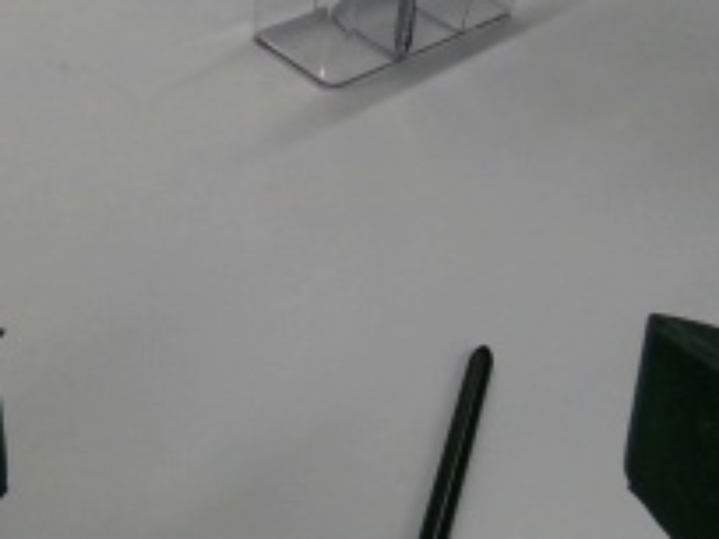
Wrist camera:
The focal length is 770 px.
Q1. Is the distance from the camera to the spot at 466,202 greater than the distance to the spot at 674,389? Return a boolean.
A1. True

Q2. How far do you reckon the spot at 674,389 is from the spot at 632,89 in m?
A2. 0.302

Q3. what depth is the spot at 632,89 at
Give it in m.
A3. 0.369

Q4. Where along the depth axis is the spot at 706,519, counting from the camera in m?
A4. 0.090

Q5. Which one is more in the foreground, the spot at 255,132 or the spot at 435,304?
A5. spot at 435,304

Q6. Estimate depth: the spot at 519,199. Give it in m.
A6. 0.304

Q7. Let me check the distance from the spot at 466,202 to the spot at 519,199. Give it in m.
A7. 0.021

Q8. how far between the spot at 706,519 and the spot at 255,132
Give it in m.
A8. 0.254

